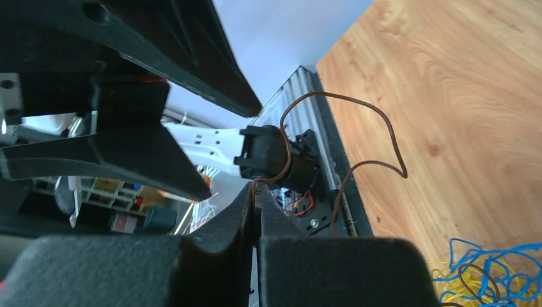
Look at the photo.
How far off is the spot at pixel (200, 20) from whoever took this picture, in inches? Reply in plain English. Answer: The distance from the camera to the spot at pixel (200, 20) is 5.8in.
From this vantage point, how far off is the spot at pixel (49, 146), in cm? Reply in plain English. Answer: The distance between the lens and the spot at pixel (49, 146) is 16.7cm.
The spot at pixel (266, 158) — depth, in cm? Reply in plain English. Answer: Looking through the camera, the spot at pixel (266, 158) is about 40.3cm away.
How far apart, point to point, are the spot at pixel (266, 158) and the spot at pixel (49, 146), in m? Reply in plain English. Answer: As the crow flies, the spot at pixel (266, 158) to the spot at pixel (49, 146) is 0.270m.
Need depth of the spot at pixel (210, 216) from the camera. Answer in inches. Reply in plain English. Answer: Looking through the camera, the spot at pixel (210, 216) is about 31.8in away.
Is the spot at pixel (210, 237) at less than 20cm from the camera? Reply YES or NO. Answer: YES.
